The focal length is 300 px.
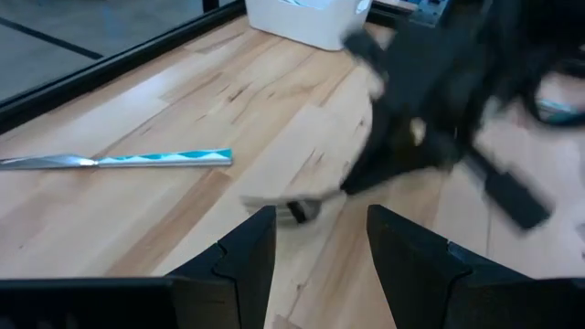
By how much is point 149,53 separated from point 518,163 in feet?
1.590

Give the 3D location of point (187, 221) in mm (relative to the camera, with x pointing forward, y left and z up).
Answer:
(241, 88, -44)

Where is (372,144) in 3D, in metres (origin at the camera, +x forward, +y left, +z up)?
(0.225, -0.059, 0.017)

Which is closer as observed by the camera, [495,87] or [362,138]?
[495,87]

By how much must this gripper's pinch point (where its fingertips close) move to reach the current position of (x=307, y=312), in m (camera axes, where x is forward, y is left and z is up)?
(0.091, 0.002, -0.080)

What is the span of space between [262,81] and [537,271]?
1.152ft

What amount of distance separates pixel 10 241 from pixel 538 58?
368 mm

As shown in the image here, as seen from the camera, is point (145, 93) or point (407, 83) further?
point (145, 93)

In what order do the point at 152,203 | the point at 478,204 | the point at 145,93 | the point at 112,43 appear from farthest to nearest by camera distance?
1. the point at 112,43
2. the point at 145,93
3. the point at 478,204
4. the point at 152,203

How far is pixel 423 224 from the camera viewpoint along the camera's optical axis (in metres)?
0.260

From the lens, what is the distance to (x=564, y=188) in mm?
305

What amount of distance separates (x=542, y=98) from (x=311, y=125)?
361 millimetres

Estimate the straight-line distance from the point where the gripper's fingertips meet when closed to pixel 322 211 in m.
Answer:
0.152

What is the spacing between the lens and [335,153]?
0.313 m

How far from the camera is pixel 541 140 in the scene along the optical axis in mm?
360

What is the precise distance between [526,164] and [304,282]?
0.946 feet

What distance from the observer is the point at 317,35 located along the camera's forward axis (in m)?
0.463

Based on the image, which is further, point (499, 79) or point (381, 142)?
point (381, 142)

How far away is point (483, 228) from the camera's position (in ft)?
0.859

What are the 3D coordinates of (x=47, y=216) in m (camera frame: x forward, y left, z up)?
(0.234, 0.198, -0.039)

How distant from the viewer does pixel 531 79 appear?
17.1 cm

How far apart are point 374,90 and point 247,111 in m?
0.174

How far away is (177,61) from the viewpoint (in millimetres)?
417

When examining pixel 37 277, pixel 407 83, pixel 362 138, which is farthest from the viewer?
pixel 362 138

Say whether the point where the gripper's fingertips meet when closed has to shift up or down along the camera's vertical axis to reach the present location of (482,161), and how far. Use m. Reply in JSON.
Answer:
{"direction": "up", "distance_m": 0.023}

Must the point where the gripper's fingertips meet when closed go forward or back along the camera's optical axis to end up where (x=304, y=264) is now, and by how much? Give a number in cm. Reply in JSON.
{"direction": "forward", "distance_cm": 11.5}

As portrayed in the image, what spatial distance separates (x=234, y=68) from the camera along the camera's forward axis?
417 millimetres
